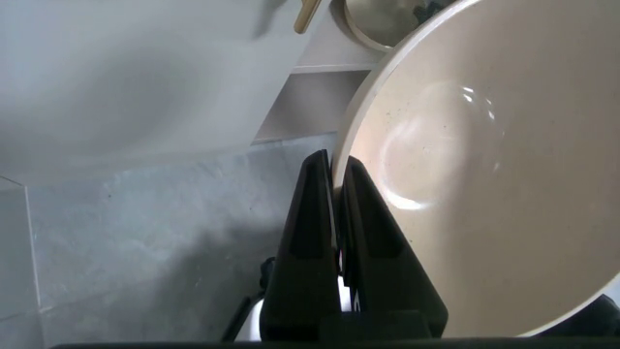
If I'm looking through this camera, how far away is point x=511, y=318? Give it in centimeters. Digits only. 14.3
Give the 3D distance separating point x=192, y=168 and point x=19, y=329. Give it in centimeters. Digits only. 43.4
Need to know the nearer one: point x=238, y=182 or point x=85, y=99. point x=85, y=99
